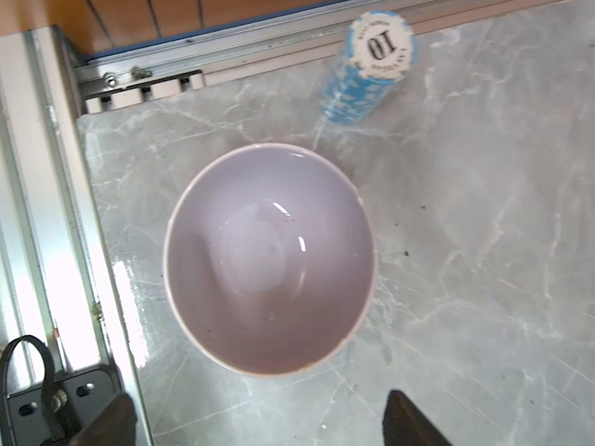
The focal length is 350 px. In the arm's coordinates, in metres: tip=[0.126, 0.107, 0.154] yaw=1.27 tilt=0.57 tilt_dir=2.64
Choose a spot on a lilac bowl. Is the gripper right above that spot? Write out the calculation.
Lilac bowl: at (268, 259)
Spot straight below the gripper: (237, 315)
Gap right in the image ≈ 0.021 m
Gap up in the image ≈ 0.034 m
Image right, in the arm's axes = (cos(yaw), sin(yaw)) = (cos(1.27), sin(1.27)) = (0.296, 0.955)
Image up, in the arm's axes = (-sin(yaw), cos(yaw)) = (-0.955, 0.296)
Move = gap right × image right + gap up × image up = 0.021 × (0.296, 0.955) + 0.034 × (-0.955, 0.296) = (-0.026, 0.030) m
Target = tip + move = (0.126, 0.107) + (-0.026, 0.030) = (0.100, 0.137) m
Length of the move = √((-0.026)² + 0.030²) = 0.040 m
Lined up (within 0.02 m)? 0.040 ≥ 0.02, so no
